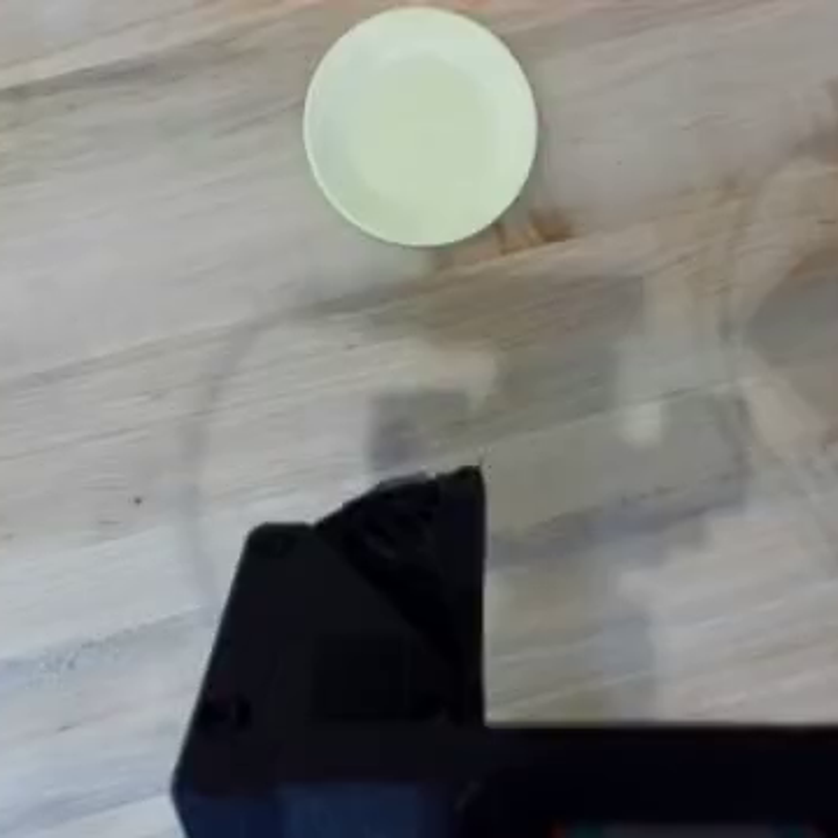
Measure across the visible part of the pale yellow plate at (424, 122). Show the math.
Actual size: about 11.7 cm
Opposite edges: (303, 128), (538, 128)
Size in the image = 538 - 303 = 235 px
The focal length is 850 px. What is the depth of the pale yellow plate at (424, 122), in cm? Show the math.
Depth = focal length * actual size / size in the image = 850 * 11.7 / 235 = 42.3 cm
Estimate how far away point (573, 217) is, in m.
0.434
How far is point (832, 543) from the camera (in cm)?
45.4
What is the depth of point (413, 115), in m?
0.423
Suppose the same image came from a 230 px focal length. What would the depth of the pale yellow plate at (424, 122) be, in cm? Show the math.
Depth = focal length * actual size / size in the image = 230 * 11.7 / 235 = 11.5 cm
